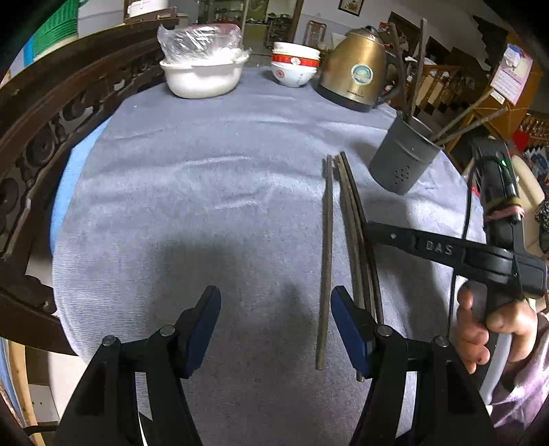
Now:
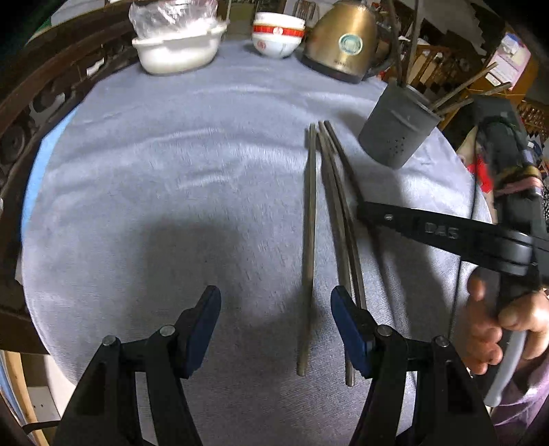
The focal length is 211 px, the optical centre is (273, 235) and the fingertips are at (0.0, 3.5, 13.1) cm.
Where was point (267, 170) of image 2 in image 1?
[292, 196]
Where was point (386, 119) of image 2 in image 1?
[393, 150]
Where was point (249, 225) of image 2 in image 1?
[277, 244]
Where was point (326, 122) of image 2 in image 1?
[342, 153]
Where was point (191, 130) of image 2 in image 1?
[222, 156]
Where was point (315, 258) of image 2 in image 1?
[332, 272]
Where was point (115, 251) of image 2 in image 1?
[155, 260]
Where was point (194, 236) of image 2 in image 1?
[230, 251]
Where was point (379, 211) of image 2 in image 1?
[385, 230]
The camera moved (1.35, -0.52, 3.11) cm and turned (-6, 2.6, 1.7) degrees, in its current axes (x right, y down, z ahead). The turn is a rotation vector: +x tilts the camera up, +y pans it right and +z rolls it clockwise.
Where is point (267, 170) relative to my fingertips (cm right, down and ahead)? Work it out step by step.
Match in image 1: (292, 196)
Lens distortion: small
With the camera's turn undone = (292, 196) rotated by (6, -2.6, -1.7) degrees = (281, 172)
Shift in x = 281 - 267 = 14 px
Pixels from centre = 281 - 273 = 8 px
Depth = (focal length * move right - pixels from centre * move ahead) / shift = (211 * 1.35 - 8 * 3.11) / 14 = (284.85 - 24.88) / 14 = 259.97 / 14 = 18.6 cm
Right of the camera ~ -0.6 cm
Down from the camera ~ -6.0 cm
Offset = (right, down, depth) - fingertips = (-0.6, -6.0, 18.6) - (0.0, 3.5, 13.1) = (-0.6, -9.5, 5.5) cm
Between the fingers? no
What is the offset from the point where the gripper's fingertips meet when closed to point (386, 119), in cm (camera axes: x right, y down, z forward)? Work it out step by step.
Match in image 1: (393, 150)
Lens distortion: too large to triangulate
Estimated depth ~ 19.2 cm
Right of the camera ~ 13.1 cm
Down from the camera ~ -13.5 cm
Offset = (right, down, depth) - fingertips = (13.1, -13.5, 19.2) - (0.0, 3.5, 13.1) = (13.1, -17.0, 6.1) cm
Between the fingers? no
